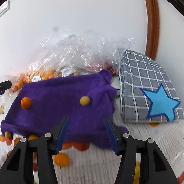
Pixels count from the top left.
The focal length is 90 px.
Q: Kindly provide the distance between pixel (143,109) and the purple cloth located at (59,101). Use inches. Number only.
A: 9.8
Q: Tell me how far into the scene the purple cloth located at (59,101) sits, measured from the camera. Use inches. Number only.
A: 10.3
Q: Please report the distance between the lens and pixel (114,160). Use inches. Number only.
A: 5.3
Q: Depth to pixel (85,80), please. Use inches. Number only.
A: 12.0
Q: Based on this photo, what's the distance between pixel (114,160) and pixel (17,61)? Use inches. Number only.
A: 24.5
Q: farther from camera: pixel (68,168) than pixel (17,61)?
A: No.
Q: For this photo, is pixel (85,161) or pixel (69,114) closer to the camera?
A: pixel (85,161)
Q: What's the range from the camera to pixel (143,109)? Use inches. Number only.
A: 7.9
